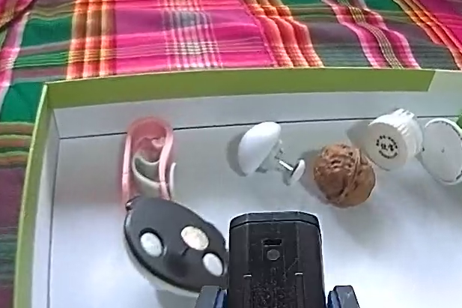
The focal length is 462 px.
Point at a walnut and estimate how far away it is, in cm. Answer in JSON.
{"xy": [345, 173], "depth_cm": 19.7}
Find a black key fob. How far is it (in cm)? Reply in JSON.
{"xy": [175, 247], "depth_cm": 16.1}
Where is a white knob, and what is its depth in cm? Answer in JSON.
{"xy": [265, 150], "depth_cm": 20.1}
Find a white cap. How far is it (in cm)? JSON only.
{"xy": [393, 140], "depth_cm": 21.9}
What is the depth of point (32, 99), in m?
0.230
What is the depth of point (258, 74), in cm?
21.7
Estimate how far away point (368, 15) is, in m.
0.350
